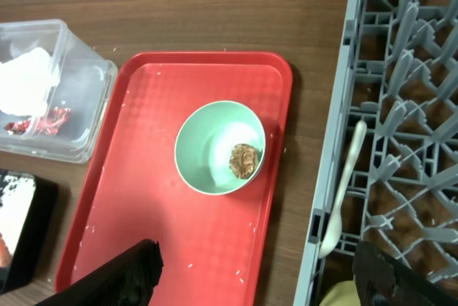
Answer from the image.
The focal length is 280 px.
1. Where would the red snack wrapper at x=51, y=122 land, top or bottom, once the image is given a quarter-turn clockwise?
Top
2. Which way should the red snack wrapper slide to reach the farther side edge of the photo, right or left?
Right
